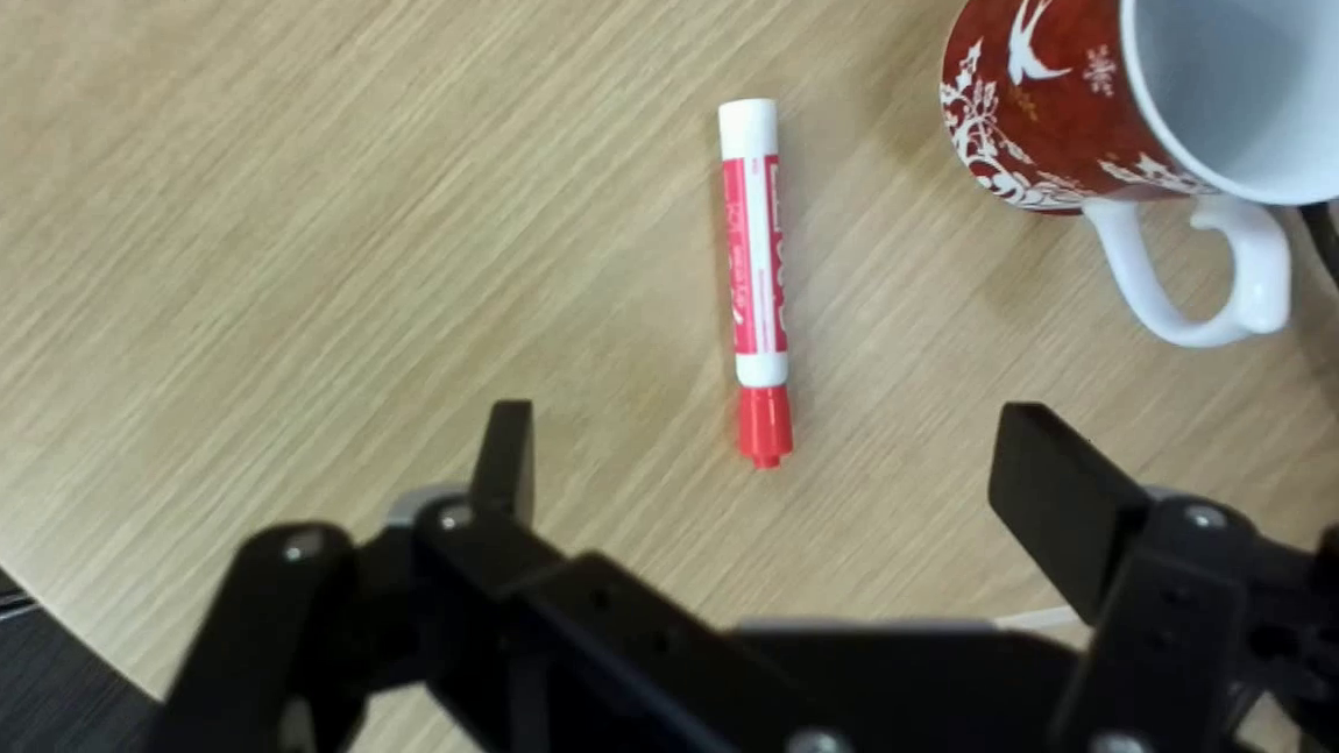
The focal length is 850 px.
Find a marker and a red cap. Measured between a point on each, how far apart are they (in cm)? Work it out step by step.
Marker: pixel (746, 116), depth ≈ 27.6 cm
Red cap: pixel (762, 402), depth ≈ 28.6 cm
Difference across the image ≈ 9.3 cm
Depth difference = 28.6 − 27.6 = 1.0 cm
Distance = √(difference across the image² + depth difference²) = √(9.3² + 1.0²) = 9.4 cm
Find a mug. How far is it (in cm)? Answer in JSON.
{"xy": [1181, 12], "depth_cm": 28.1}
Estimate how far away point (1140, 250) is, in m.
0.266
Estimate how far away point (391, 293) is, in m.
0.291
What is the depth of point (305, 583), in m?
0.100
